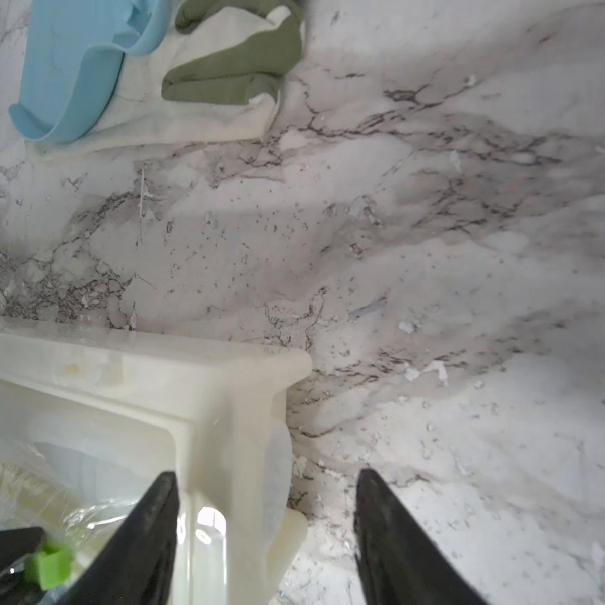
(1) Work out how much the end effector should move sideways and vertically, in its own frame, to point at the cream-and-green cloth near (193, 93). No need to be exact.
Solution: left by 4 centimetres; up by 10 centimetres
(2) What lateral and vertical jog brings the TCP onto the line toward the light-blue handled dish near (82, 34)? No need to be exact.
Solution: left by 13 centimetres; up by 14 centimetres
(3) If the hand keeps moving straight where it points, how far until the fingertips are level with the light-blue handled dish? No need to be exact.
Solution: about 23 centimetres
